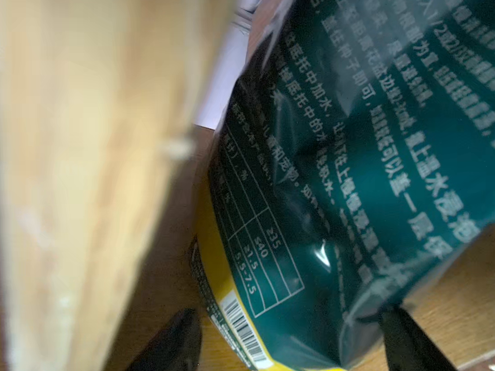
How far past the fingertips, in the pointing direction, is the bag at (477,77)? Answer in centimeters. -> 1.2
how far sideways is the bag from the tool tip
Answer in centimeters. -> right by 4.7
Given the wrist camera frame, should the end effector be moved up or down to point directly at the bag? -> up
